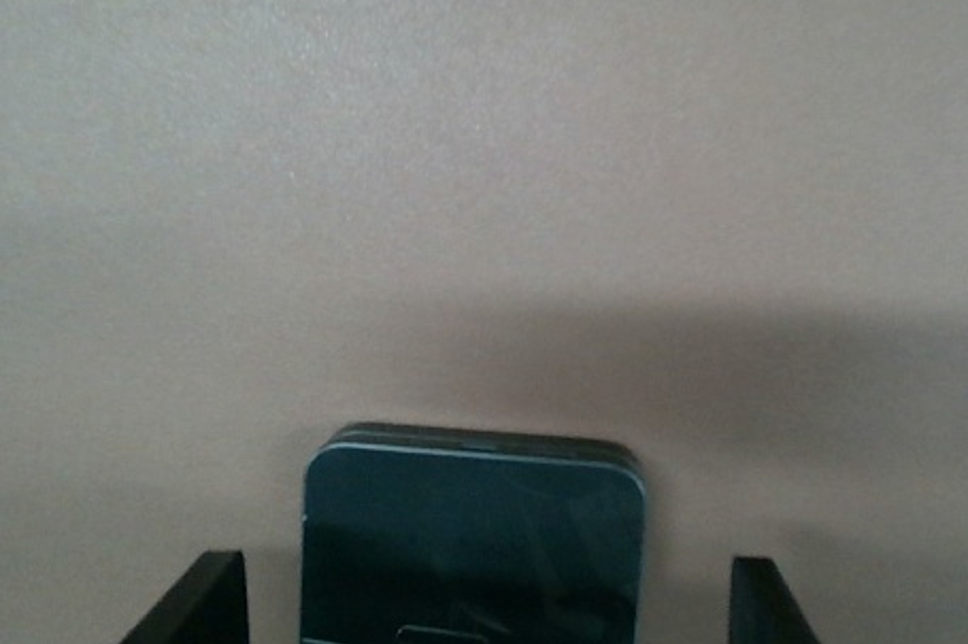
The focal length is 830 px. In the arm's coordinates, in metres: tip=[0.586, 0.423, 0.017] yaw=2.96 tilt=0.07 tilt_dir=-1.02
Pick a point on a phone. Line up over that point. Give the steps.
Phone: pixel (471, 604)
Where the gripper would land: (499, 563)
Offset right in the image ≈ -0.005 m
Offset up in the image ≈ -0.009 m
Image right, in the arm's axes = (cos(yaw), sin(yaw)) = (cos(2.96), sin(2.96)) = (-0.984, 0.181)
Image up, in the arm's axes = (-sin(yaw), cos(yaw)) = (-0.181, -0.984)
Move = offset right × image right + offset up × image up = -0.005 × (-0.984, 0.181) + (-0.009) × (-0.181, -0.984) = (0.007, 0.008) m
New position = tip + move = (0.586, 0.423) + (0.007, 0.008) = (0.593, 0.431) m
Distance to move = √(0.007² + 0.008²) = 0.011 m
Lined up to begin with (within 0.02 m)? 0.011 < 0.02, so yes
